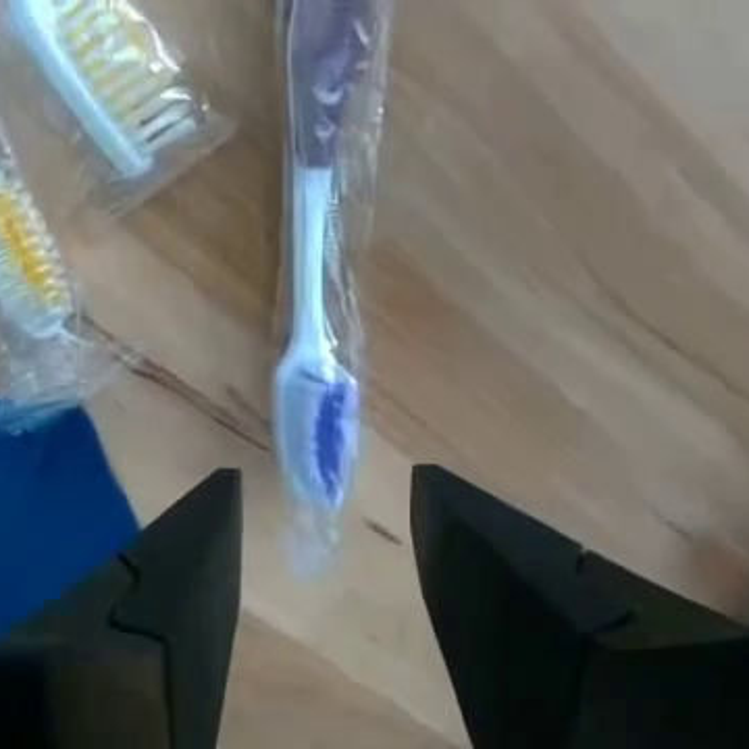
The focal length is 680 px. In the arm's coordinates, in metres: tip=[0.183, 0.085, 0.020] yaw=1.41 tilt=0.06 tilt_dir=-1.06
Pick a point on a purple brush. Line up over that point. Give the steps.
Purple brush: pixel (321, 313)
Spot straight below the gripper: (336, 433)
Gap right in the image ≈ -0.004 m
Gap up in the image ≈ 0.022 m
Image right, in the arm's axes = (cos(yaw), sin(yaw)) = (cos(1.41), sin(1.41)) = (0.160, 0.987)
Image up, in the arm's axes = (-sin(yaw), cos(yaw)) = (-0.987, 0.160)
Move = gap right * image right + gap up * image up = -0.004 * (0.160, 0.987) + 0.022 * (-0.987, 0.160) = (-0.022, 0.000) m
Target = tip + move = (0.183, 0.085) + (-0.022, 0.000) = (0.161, 0.085) m
Length of the move = sqrt((-0.022)^2 + 0.000^2) = 0.022 m
Lined up to begin with (within 0.02 m)? 0.022 >= 0.02, so no
